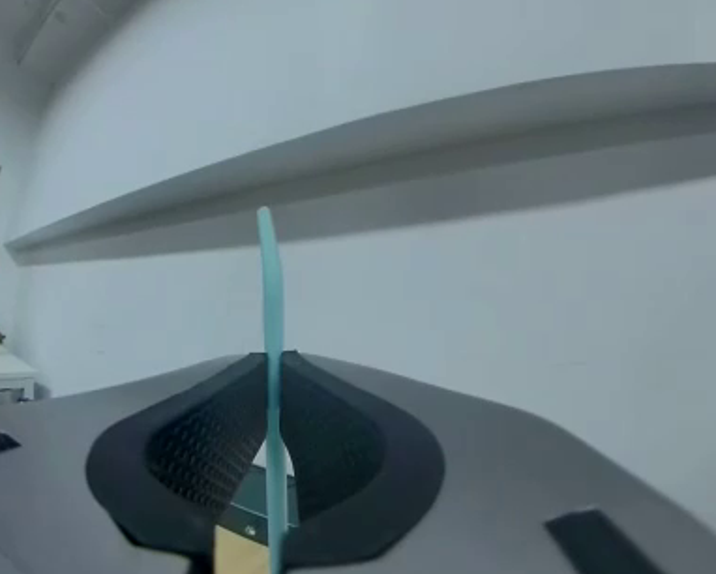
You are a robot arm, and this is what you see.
In camera coordinates, point [527, 361] has a depth of 0.476m.
Of point [44, 184] and point [480, 19], the more remote from the camera is point [44, 184].
From where the picture was taken, point [343, 201] is about 0.572m away.
From where the picture was taken, point [415, 355] is about 0.528m away.
